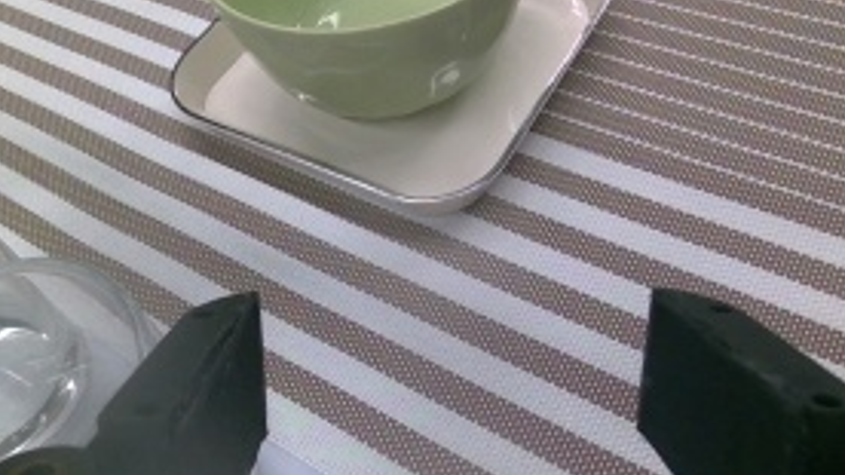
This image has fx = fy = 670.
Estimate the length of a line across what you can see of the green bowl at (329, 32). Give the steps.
Physical size ≈ 9.5 cm
Edges: (225, 24), (506, 24)
Size in pixels = 506 - 225 = 281 px
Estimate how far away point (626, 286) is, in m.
0.22
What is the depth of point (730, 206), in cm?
23.0
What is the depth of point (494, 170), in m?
0.23
